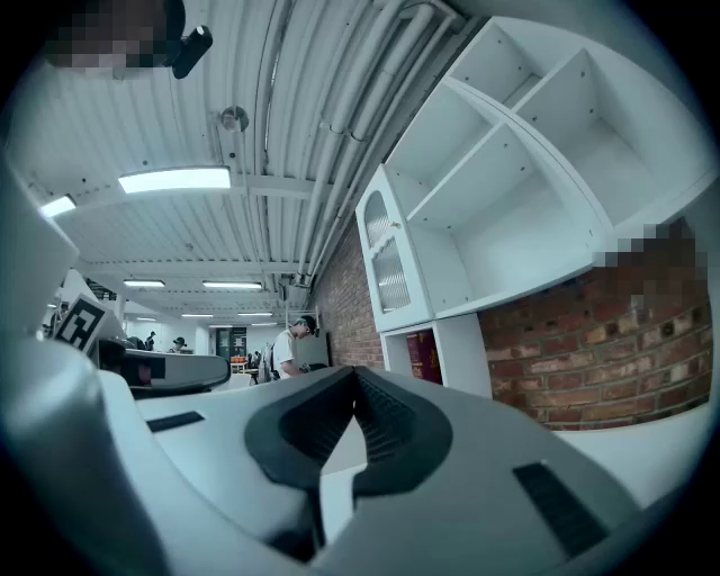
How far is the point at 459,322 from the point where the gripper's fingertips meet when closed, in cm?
47.3

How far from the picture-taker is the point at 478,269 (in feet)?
1.708

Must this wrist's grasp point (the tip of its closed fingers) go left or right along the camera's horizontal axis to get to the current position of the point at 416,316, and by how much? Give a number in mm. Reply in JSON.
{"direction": "right", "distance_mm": 169}

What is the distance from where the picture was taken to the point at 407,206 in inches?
22.03

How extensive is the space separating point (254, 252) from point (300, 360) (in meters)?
1.856

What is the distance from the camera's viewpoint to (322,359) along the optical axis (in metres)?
2.377

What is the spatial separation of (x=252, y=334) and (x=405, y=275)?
163.01 inches

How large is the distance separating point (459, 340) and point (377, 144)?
1.356 m

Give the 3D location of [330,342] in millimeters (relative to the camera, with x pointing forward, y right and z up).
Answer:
(2471, -441, -846)

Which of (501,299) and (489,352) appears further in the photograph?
(489,352)

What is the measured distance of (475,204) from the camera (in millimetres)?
450

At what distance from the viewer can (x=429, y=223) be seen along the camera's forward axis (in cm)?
53.7

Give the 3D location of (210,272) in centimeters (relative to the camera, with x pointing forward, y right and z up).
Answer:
(282.0, -302.9, 27.9)

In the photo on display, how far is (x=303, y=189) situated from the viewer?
1576mm

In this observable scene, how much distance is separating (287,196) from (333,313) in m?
1.570

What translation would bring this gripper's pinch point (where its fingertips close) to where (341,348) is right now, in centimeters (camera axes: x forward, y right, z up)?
(191.3, -21.5, -70.9)

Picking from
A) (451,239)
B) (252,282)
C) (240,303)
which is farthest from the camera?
(240,303)

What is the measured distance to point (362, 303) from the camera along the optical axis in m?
1.525

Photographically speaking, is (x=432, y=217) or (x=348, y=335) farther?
(x=348, y=335)

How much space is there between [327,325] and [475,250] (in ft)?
7.775

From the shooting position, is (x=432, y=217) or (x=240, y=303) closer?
(x=432, y=217)

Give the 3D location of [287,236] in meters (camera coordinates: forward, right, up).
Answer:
(2.514, -1.137, 0.785)

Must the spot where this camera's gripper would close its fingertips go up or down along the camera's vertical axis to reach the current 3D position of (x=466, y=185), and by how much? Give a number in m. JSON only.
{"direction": "up", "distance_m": 0.331}

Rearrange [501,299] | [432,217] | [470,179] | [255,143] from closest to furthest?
[501,299], [470,179], [432,217], [255,143]

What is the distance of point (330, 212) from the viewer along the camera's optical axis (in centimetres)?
162.7

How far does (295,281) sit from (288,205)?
5.700 ft

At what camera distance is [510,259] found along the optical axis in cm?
41.9
